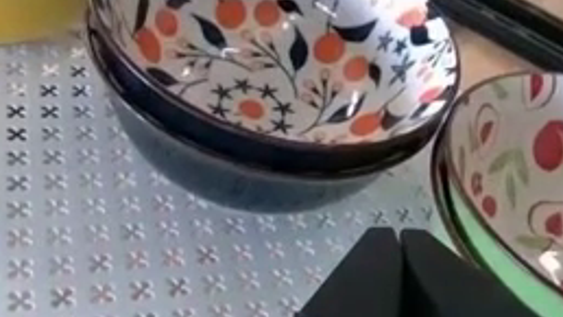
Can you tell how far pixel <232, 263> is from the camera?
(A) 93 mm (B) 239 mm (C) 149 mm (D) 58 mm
(B) 239 mm
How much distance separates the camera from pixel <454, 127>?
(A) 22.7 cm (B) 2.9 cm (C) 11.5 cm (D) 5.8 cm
(A) 22.7 cm
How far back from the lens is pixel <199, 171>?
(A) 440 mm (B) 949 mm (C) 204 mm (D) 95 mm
(C) 204 mm
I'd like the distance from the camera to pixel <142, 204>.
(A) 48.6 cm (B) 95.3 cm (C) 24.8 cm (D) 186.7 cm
(C) 24.8 cm
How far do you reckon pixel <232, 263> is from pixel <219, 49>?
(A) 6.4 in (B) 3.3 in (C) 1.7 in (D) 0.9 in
(B) 3.3 in
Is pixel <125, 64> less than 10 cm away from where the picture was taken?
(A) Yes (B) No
(B) No
